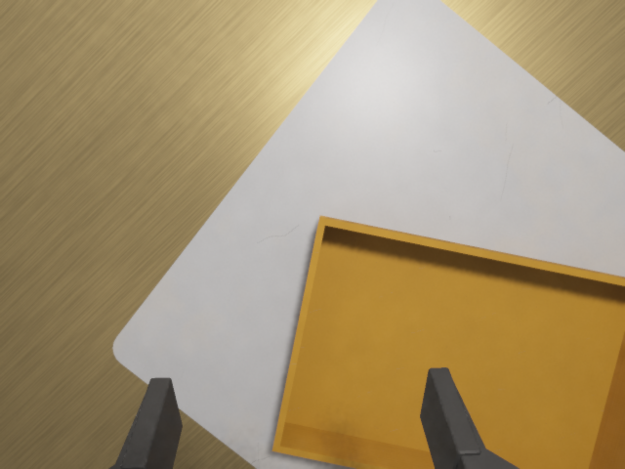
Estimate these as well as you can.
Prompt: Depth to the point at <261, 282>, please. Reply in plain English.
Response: The depth is 32.1 cm.

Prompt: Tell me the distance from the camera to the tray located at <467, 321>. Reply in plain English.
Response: It's roughly 31.6 cm from the lens.

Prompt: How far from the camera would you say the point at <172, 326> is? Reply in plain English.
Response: 32.5 cm or so.

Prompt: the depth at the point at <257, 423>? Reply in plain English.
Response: It's roughly 32.9 cm from the lens.

